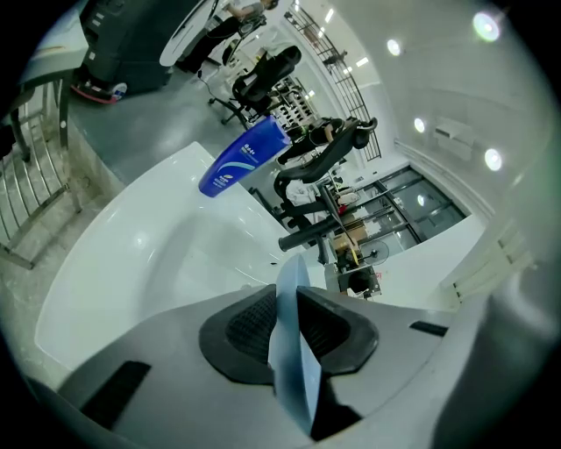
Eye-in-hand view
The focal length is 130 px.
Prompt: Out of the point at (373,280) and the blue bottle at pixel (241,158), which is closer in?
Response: blue bottle at pixel (241,158)

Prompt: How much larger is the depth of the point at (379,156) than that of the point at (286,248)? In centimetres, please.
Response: 447.0

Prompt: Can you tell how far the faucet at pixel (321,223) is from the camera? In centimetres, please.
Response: 34.3

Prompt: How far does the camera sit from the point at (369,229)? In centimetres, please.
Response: 395.3

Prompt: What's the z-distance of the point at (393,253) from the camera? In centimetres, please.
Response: 309.5

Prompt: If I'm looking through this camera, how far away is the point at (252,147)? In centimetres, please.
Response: 16.9

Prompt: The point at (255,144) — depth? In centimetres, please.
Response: 16.6

